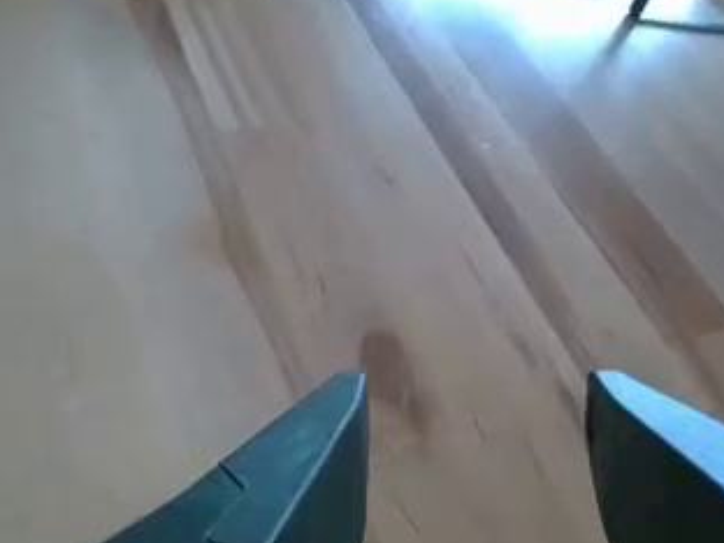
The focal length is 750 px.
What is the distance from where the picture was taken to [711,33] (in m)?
0.483

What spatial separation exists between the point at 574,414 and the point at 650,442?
15.1 cm

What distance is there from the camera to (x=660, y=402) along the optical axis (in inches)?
3.56

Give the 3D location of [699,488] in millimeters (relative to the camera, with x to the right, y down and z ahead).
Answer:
(33, 21, 71)

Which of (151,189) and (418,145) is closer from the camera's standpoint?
(151,189)

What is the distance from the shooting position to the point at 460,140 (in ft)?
1.014

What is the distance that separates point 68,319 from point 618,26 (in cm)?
36.9

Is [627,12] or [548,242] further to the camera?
[627,12]

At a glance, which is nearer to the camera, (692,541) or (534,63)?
(692,541)

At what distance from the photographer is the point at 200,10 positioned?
1.037 ft

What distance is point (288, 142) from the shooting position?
27.5 centimetres

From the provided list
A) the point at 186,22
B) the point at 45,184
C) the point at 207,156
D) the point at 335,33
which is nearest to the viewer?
the point at 45,184

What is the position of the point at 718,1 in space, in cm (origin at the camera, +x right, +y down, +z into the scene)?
(26.0, -19.7, 53.0)

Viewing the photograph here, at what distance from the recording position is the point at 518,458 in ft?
0.686

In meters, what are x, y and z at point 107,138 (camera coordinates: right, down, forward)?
(-0.081, -0.043, 0.249)

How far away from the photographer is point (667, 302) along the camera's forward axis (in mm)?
276

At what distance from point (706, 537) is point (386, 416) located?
0.460 feet

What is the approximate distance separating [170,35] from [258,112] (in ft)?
0.168

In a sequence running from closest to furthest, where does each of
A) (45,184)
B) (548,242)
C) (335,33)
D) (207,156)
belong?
(45,184) < (207,156) < (548,242) < (335,33)

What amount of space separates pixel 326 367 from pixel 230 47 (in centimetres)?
15.5

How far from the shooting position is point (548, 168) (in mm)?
313

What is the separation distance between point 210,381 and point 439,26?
241mm

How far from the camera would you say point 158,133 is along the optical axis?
0.846 feet
